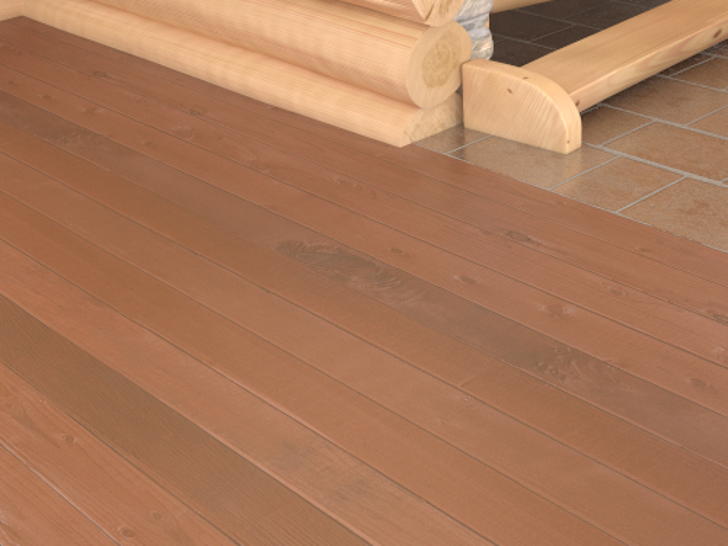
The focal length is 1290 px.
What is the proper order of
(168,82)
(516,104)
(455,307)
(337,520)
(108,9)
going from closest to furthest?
(337,520), (455,307), (516,104), (168,82), (108,9)

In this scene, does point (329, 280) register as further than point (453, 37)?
No

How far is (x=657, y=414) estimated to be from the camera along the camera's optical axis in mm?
3311

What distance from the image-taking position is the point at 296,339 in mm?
3761

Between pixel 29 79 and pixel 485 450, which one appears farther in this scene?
pixel 29 79

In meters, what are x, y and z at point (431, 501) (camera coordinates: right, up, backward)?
(0.16, -0.53, -3.06)

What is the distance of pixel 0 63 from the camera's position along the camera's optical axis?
633cm

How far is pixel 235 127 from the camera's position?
534cm

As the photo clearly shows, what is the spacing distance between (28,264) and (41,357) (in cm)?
64

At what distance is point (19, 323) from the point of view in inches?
156

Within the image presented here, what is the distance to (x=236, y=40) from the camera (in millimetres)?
5741

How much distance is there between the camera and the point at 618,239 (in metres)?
4.20

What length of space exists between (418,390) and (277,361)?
17.1 inches

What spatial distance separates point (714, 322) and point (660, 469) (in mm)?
737

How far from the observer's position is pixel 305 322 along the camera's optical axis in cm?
385

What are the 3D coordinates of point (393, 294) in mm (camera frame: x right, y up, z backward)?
(92, -66, -3967)

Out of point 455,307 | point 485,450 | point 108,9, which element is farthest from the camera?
point 108,9

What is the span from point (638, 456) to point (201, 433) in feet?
3.63

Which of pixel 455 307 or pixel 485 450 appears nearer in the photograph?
pixel 485 450

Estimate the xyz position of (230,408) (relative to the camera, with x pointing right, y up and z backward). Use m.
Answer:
(-0.35, -0.36, -3.47)

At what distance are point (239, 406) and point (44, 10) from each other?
4.12 meters

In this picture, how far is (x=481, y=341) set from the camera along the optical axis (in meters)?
3.69

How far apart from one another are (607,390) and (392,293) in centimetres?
82
